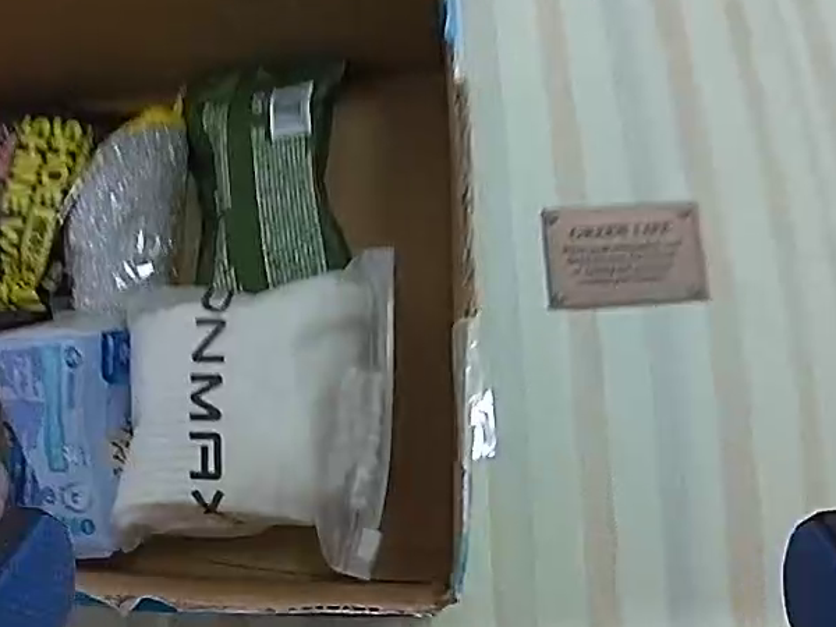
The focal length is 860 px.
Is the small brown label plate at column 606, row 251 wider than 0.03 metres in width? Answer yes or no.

yes

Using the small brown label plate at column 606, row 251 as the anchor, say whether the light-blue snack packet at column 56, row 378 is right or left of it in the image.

left

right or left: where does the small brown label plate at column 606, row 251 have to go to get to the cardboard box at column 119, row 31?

left

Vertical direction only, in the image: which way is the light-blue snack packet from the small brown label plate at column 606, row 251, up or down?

down

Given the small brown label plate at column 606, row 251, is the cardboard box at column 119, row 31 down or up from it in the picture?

up

